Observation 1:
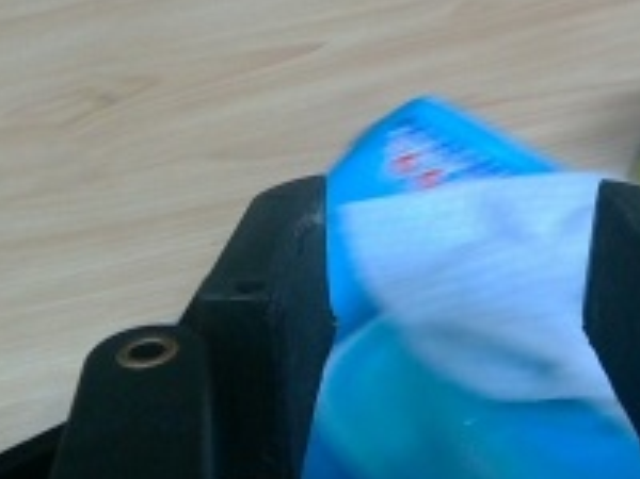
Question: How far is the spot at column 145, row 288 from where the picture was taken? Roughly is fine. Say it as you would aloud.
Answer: ten inches

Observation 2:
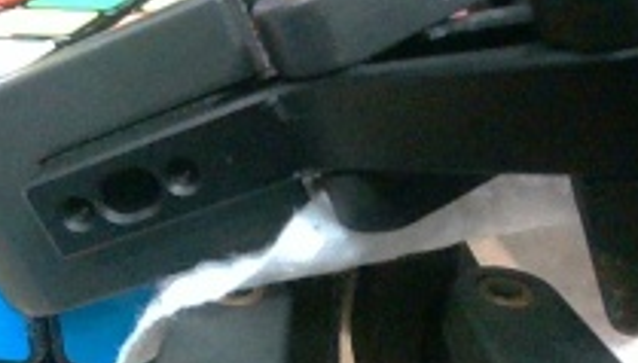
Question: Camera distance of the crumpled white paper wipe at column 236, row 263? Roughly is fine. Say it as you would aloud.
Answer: four inches

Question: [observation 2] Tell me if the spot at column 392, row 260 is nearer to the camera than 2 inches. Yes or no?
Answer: no

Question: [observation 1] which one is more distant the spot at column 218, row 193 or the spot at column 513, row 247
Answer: the spot at column 218, row 193

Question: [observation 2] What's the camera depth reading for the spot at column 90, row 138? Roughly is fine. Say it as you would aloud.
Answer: three inches

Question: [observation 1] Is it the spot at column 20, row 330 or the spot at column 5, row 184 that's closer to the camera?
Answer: the spot at column 20, row 330

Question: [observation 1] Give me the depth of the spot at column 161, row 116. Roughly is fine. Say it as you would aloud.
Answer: eleven inches

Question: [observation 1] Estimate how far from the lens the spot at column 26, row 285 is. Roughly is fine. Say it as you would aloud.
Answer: ten inches

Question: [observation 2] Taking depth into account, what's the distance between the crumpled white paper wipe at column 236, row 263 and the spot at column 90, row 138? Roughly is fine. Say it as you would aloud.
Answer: one inch

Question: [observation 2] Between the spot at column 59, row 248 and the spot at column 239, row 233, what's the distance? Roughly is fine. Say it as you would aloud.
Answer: one inch

